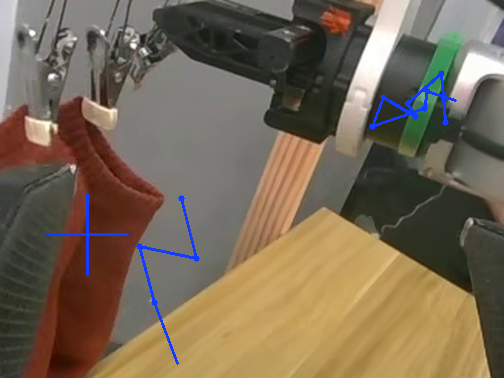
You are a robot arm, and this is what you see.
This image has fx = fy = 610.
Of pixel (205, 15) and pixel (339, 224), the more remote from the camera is pixel (339, 224).
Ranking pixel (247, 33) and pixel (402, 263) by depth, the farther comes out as pixel (402, 263).
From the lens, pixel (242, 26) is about 26.3 cm away.
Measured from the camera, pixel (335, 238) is 72.7 cm away.
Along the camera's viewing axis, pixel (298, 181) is 69.0 cm out.
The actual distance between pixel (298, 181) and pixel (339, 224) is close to 10.4 cm.
